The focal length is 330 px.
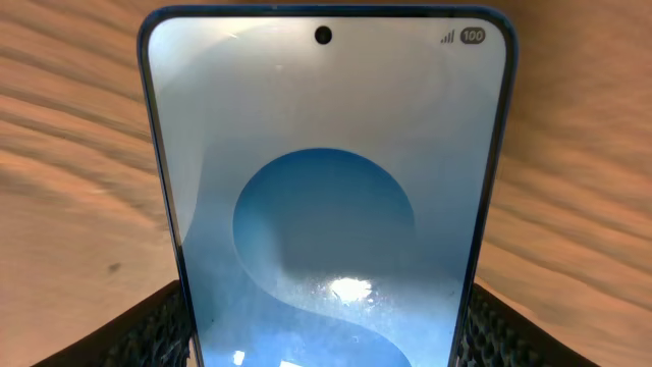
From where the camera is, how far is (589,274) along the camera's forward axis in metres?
0.135

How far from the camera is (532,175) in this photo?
0.122 m

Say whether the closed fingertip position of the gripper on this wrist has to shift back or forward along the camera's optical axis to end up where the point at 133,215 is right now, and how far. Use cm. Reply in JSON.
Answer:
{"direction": "forward", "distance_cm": 3.0}

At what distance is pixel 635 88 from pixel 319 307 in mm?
129

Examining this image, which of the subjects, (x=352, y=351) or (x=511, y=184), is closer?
(x=352, y=351)

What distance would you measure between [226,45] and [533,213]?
0.123 meters

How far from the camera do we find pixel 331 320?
0.088m

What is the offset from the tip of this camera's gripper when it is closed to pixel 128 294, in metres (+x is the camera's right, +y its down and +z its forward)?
(-0.082, 0.012, 0.041)

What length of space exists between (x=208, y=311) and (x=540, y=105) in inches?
4.97

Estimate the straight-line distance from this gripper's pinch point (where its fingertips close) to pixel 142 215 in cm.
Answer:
8.0

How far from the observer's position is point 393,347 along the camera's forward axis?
9.0 cm

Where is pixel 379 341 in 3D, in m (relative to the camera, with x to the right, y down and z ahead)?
(0.014, 0.043, 0.090)

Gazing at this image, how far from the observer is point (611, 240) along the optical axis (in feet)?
0.427

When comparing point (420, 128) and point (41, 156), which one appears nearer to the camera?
point (420, 128)

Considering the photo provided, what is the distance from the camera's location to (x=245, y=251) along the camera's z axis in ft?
0.268

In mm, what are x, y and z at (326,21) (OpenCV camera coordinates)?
(0, -31, 63)

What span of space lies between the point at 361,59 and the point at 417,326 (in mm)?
68

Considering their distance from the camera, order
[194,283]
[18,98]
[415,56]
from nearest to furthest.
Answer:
[415,56] < [194,283] < [18,98]

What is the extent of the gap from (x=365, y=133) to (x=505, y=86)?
0.097ft

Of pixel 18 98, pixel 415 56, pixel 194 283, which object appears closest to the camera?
pixel 415 56

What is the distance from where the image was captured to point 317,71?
2.61 inches

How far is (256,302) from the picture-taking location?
0.286ft

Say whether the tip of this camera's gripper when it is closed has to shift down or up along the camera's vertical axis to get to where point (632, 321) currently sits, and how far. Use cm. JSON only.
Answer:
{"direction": "down", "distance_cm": 2.6}

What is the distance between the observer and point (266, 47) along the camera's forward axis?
65 millimetres

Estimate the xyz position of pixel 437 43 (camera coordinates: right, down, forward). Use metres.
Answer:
(0.021, -0.027, 0.064)

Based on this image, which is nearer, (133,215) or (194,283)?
(194,283)

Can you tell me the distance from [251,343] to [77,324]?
0.099 meters
